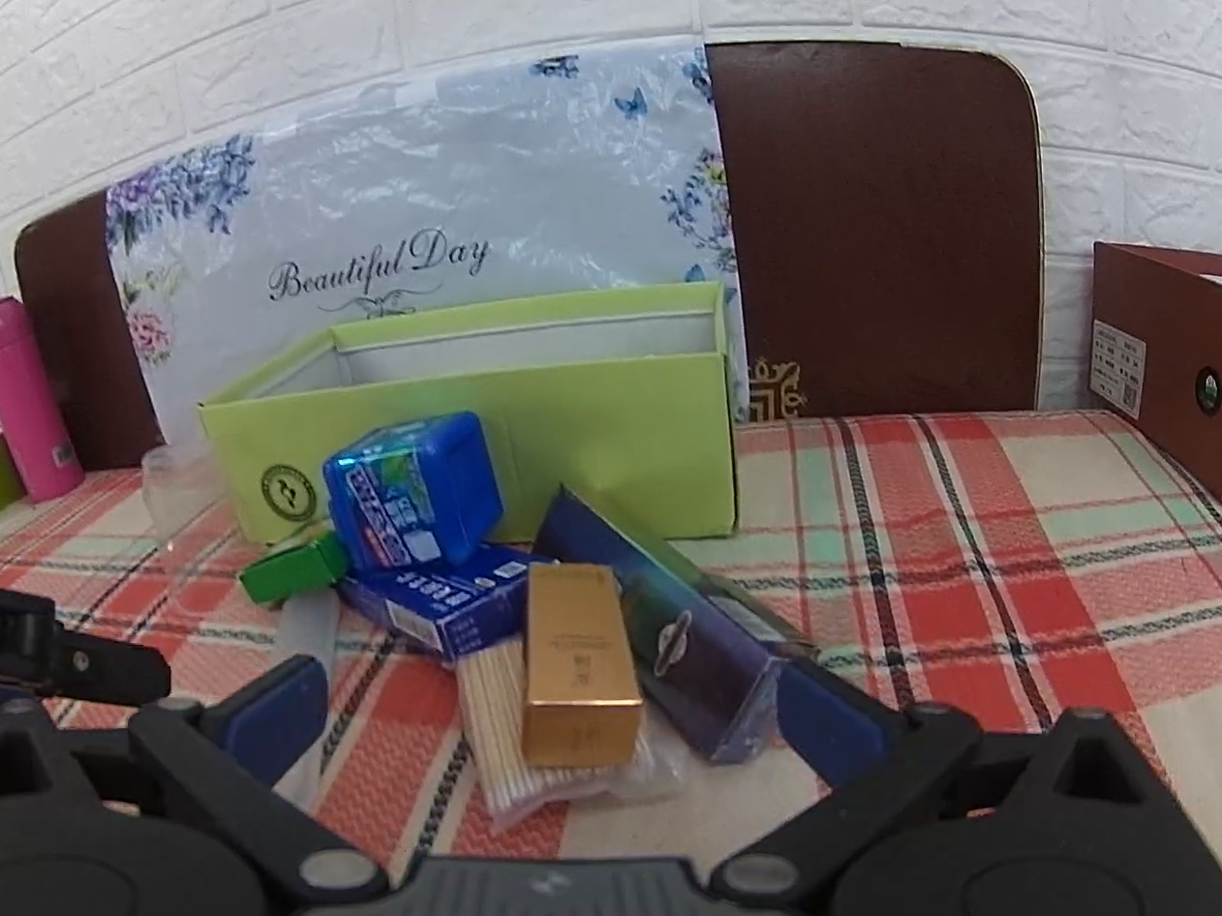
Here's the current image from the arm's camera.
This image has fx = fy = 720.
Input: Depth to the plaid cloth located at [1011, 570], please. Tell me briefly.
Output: That's 264 millimetres.
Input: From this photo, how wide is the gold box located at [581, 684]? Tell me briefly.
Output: Roughly 30 millimetres.
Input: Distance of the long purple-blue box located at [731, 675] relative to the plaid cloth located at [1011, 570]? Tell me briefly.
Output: The distance is about 157 millimetres.
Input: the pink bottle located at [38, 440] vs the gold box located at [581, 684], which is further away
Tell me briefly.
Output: The pink bottle is further away.
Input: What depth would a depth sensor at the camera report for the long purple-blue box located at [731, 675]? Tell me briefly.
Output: That's 208 millimetres.
